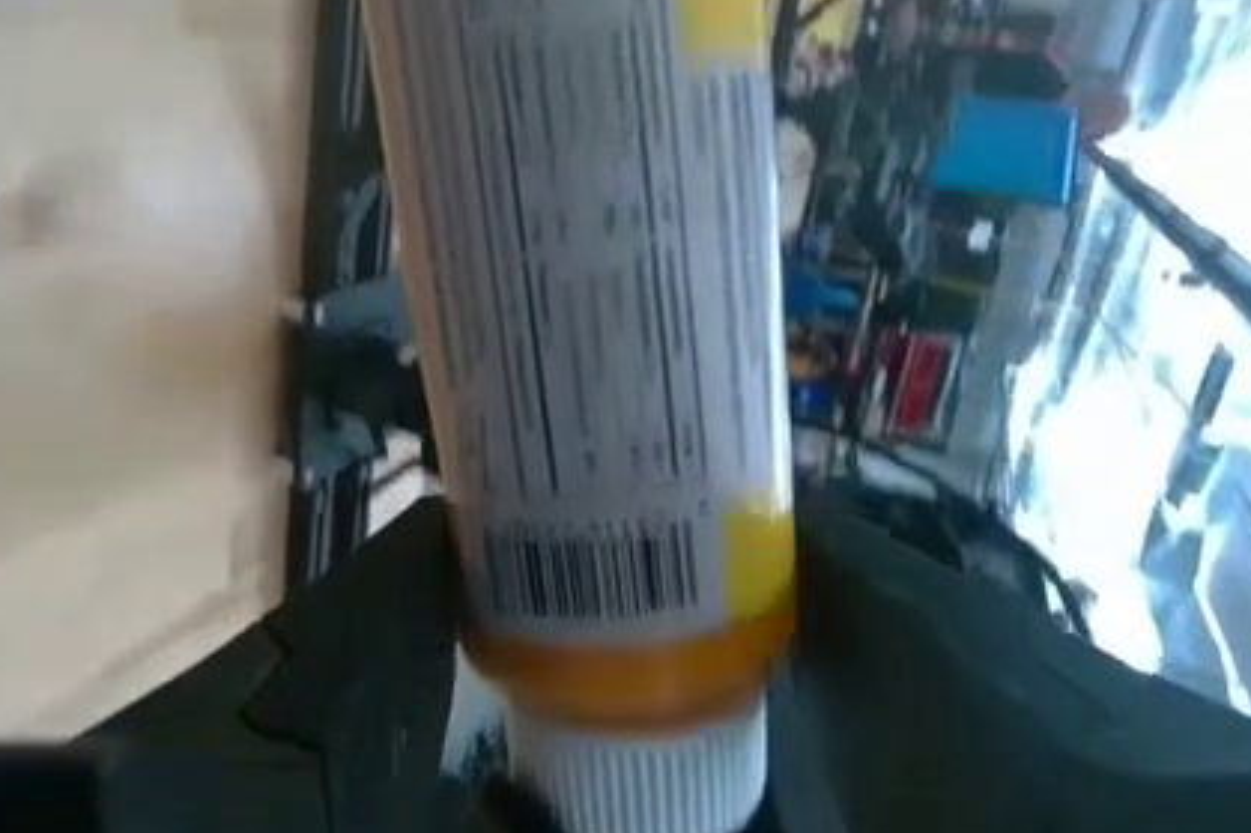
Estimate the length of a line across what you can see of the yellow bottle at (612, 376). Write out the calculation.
Physical size ≈ 3.2 cm
Opposite edges: (426, 387), (783, 366)
Size in the image = √((783 − 426)² + (387 − 366)²) = 358 px
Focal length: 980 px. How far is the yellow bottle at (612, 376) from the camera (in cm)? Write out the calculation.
Distance = focal length × physical size ÷ size in the image = 980 × 3.2 ÷ 358 = 8.8 cm
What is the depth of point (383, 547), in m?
0.09
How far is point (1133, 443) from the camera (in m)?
4.26
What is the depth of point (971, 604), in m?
0.08
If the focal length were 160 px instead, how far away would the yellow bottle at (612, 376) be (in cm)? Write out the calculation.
Distance = focal length × physical size ÷ size in the image = 160 × 3.2 ÷ 358 = 1.4 cm
